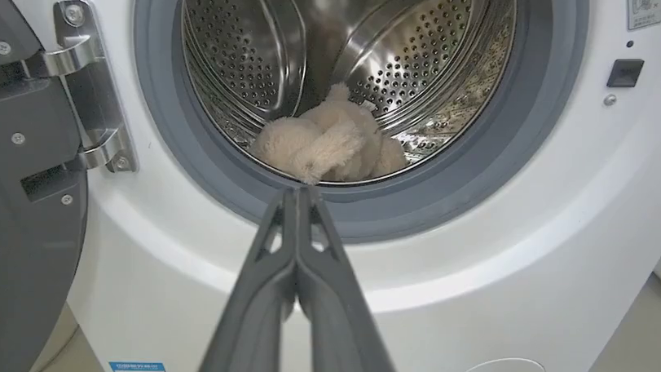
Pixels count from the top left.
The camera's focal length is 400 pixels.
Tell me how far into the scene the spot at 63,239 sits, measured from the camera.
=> about 11.5 inches
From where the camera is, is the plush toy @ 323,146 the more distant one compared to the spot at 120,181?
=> yes
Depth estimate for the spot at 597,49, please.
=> about 12.1 inches
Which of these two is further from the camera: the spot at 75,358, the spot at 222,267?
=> the spot at 75,358
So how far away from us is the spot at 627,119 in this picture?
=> about 13.4 inches
